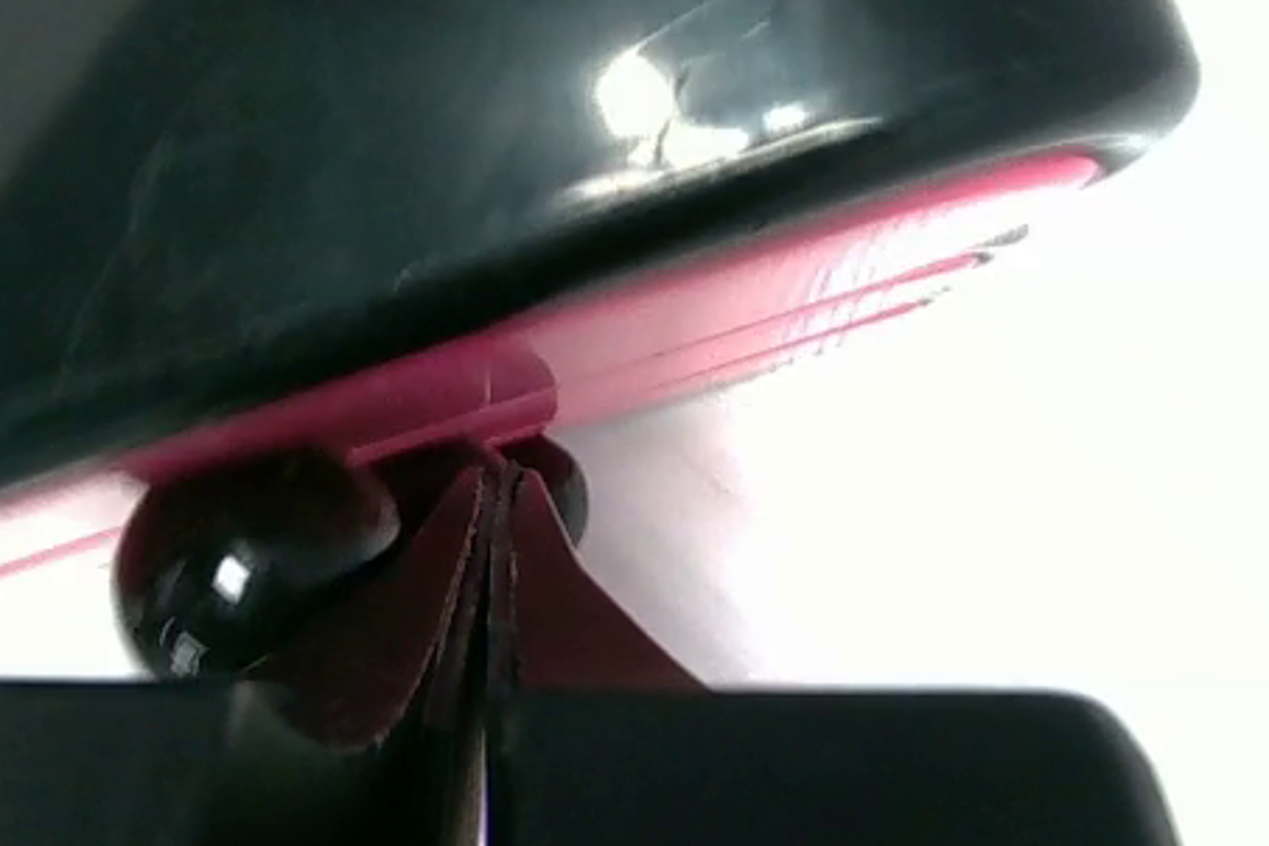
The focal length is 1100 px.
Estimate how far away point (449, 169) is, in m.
0.095
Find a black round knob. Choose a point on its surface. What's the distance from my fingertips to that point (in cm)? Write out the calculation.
Where the fingertips would meet: at (500, 497), depth ≈ 14.9 cm
Black round knob: at (239, 553), depth ≈ 11.0 cm
Ahead = object depth - fingertip depth = 11.0 - 14.9 = -3.9 cm
Right of the fingertips ≈ -2.4 cm
Down from the fingertips ≈ 0.1 cm
Total distance = √(ahead² + right² + down²) = √((-3.9)² + (-2.4)² + 0.1²) = 4.6 cm
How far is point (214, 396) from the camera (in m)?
0.100
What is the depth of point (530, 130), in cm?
9.4
